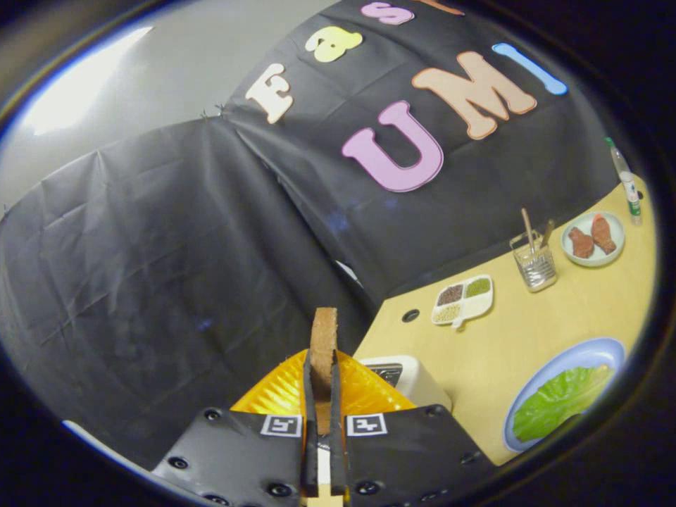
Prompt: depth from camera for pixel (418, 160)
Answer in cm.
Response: About 70.8 centimetres from the camera.

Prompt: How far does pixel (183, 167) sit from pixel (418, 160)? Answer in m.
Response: approx 0.926 metres

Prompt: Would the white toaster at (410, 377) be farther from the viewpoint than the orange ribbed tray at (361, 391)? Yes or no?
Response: yes

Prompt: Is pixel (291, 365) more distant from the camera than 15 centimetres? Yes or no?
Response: no

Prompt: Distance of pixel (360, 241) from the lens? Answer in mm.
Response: Approximately 979 millimetres.

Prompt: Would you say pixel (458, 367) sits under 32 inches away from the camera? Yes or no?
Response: yes

